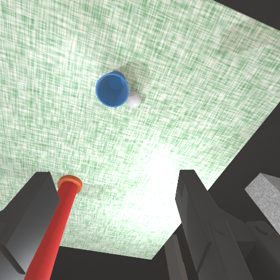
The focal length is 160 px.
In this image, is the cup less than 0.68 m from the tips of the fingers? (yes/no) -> Yes.
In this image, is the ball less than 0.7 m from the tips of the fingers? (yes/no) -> Yes.
